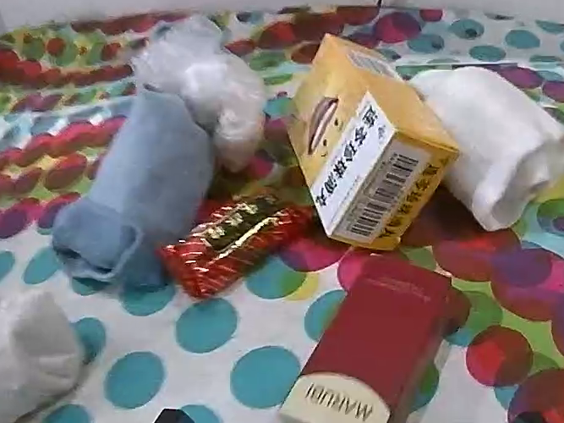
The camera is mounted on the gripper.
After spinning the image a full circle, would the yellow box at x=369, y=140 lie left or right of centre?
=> Right.
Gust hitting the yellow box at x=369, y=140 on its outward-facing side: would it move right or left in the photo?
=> Left.
